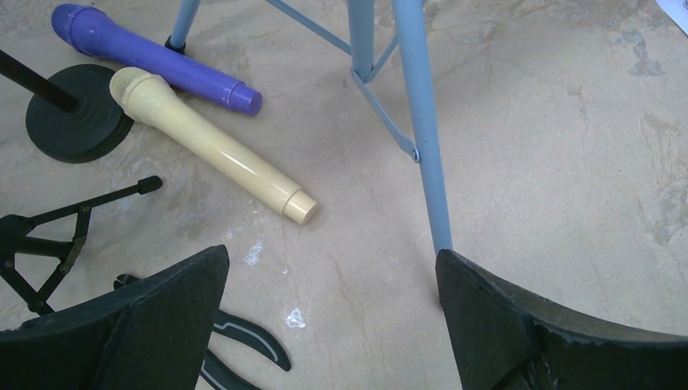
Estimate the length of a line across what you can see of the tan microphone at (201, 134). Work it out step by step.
True size ≈ 23.2 cm
Opposite edges: (113, 75), (315, 210)
Size in pixels = sqrt((315 - 113)^2 + (210 - 75)^2) = 243 px
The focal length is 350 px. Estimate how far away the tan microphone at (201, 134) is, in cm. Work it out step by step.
Depth = focal length * true size / size in pixels = 350 * 23.2 / 243 = 33.4 cm
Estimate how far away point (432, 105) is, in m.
0.186
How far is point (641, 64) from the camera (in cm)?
34.8
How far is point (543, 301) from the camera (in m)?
0.089
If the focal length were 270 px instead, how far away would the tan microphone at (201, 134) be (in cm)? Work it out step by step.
Depth = focal length * true size / size in pixels = 270 * 23.2 / 243 = 25.8 cm
